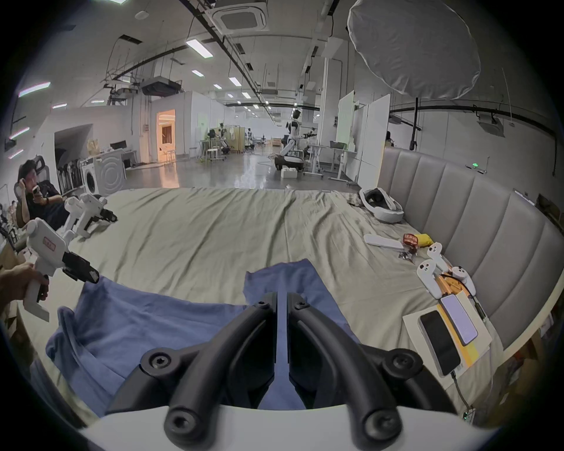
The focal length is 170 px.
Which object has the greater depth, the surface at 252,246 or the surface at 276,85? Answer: The surface at 276,85.
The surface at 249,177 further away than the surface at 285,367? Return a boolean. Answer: True
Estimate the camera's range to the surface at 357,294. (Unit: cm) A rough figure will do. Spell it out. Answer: Thirty-three centimetres.
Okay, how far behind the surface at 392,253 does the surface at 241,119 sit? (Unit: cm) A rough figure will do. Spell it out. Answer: Five hundred thirty-nine centimetres.
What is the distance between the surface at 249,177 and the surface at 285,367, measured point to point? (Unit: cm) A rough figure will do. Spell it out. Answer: Three hundred fifty-six centimetres.
